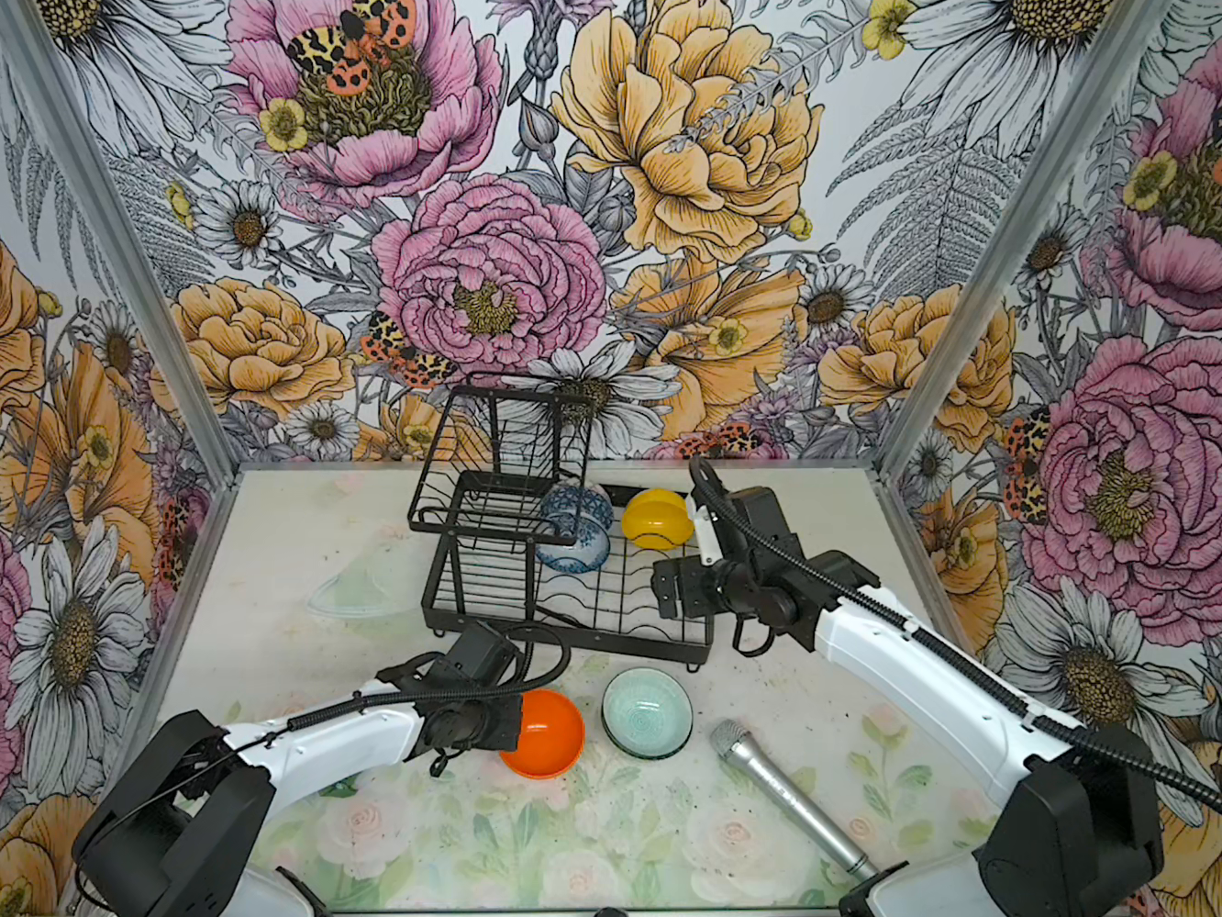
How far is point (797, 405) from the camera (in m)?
1.189
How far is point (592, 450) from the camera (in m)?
1.269
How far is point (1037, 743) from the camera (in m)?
0.449
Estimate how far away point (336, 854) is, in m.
0.827
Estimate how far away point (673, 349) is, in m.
1.098
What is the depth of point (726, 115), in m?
0.850
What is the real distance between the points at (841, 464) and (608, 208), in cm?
65.9
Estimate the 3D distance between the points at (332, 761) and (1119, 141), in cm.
106.3
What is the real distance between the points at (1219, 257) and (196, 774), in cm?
103.0
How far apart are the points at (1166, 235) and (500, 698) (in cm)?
87.4
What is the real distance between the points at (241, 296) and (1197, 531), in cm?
119.6
